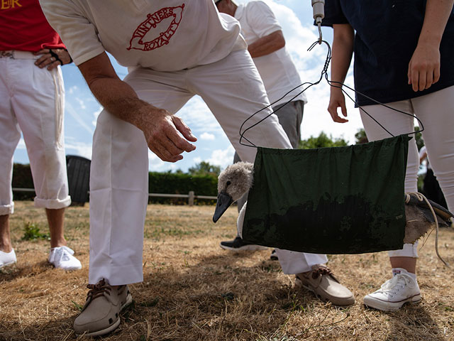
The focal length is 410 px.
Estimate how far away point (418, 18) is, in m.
1.362
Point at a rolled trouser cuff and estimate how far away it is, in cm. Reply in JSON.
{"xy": [52, 203], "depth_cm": 199.4}
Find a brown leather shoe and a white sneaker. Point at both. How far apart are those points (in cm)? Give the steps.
Brown leather shoe: at (325, 285), depth ≈ 153.7 cm
White sneaker: at (394, 293), depth ≈ 147.3 cm
Offset in the image plane ≈ 23.3 cm
Depth offset = 153.7 − 147.3 = 6.4 cm
Total distance = √(offset in the image plane² + depth offset²) = √(23.3² + 6.4²) = 24.2 cm
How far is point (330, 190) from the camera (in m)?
1.141
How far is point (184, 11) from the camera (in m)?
1.471
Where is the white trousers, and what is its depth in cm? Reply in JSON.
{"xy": [131, 157], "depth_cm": 146.4}
